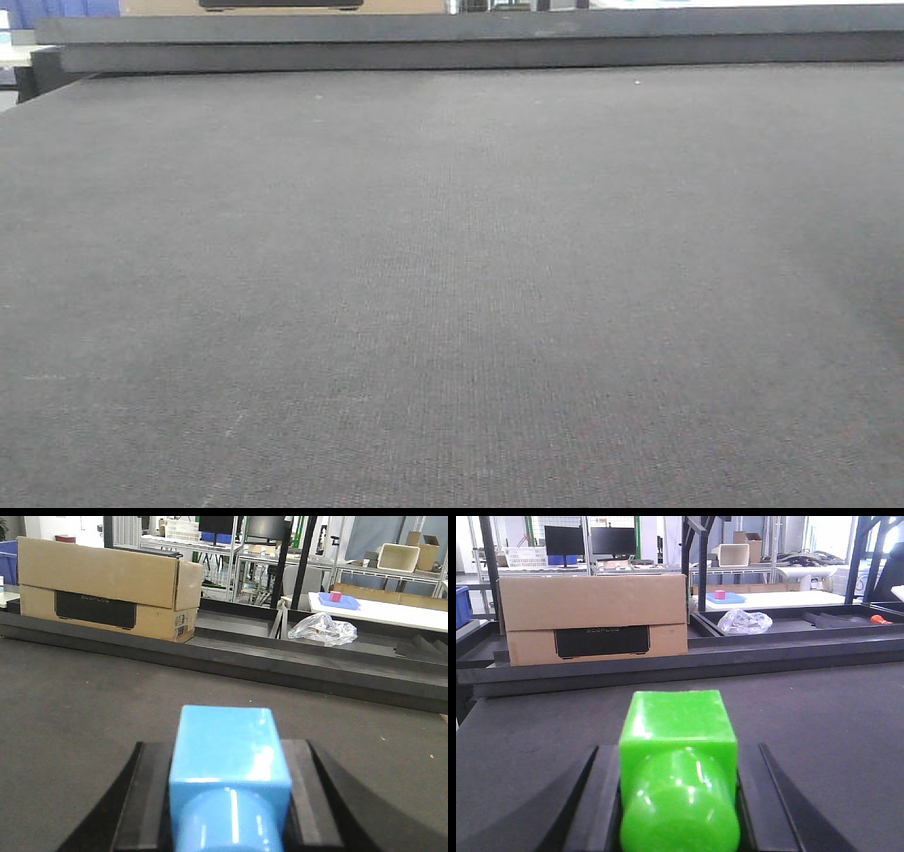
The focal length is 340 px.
Please compute the straight-line distance between the green block at pixel (678, 740) and the belt at pixel (541, 727). In cm, please.
=> approx. 70.3 cm
Please compute the straight-line distance between the surface at (834, 674) and the surface at (748, 644). In cm, please.
=> approx. 31.8 cm
Please compute the straight-line distance between the surface at (677, 720) and the surface at (794, 788). In cm, please.
=> approx. 3.6 cm
Please compute the straight-line distance between the surface at (809, 727) and the surface at (544, 579). In cm, please.
=> approx. 68.1 cm
Is the surface at (677, 720) at less than 5 cm from the camera?
=> no
Between the green block at pixel (678, 740) and the belt at pixel (541, 727), which is at greater depth?
=> the belt
Compared to the surface at (794, 788), how much farther from the lens is the surface at (809, 727) in cm?
=> approx. 63.2 cm
